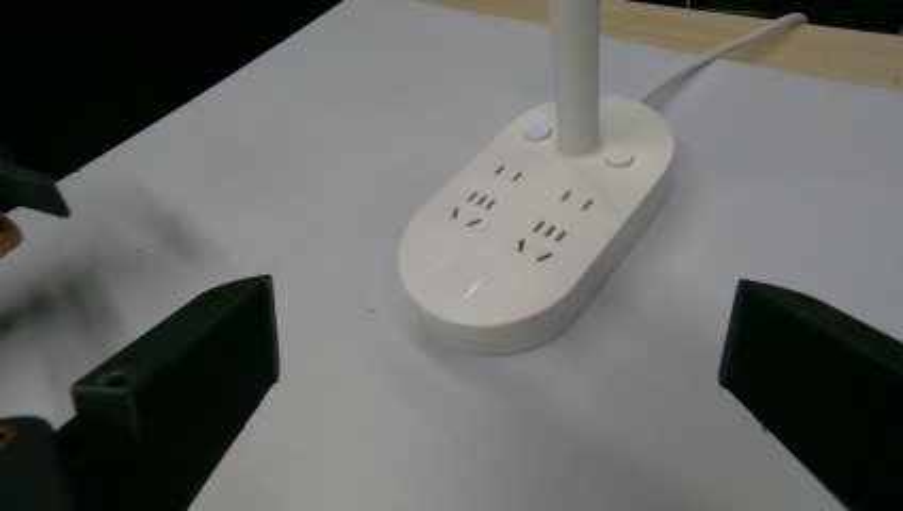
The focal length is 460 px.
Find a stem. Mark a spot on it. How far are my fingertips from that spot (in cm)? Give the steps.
Where the fingertips would meet: at (487, 282), depth ≈ 11.2 cm
Stem: at (576, 73), depth ≈ 21.7 cm
Forward = object depth - fingertip depth = 21.7 - 11.2 = 10.5 cm
Right of the fingertips ≈ 5.0 cm
Down from the fingertips ≈ -9.2 cm
Distance = sqrt(forward^2 + right^2 + down^2) = sqrt(10.5^2 + 5.0^2 + (-9.2)^2) = 14.8 cm
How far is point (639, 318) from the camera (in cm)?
22.1
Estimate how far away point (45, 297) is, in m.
0.345
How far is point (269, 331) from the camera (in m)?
0.086
